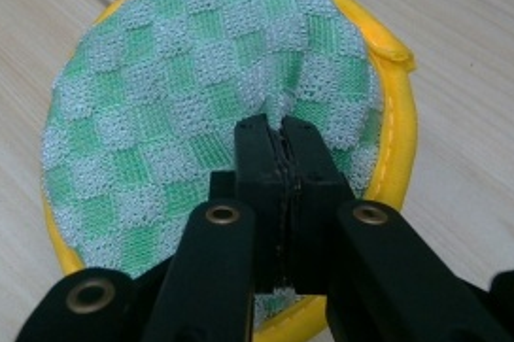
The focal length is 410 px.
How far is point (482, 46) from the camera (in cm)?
23.7
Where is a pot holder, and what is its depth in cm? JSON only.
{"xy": [237, 42], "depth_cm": 12.6}
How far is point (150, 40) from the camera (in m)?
0.14
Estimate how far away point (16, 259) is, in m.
0.20
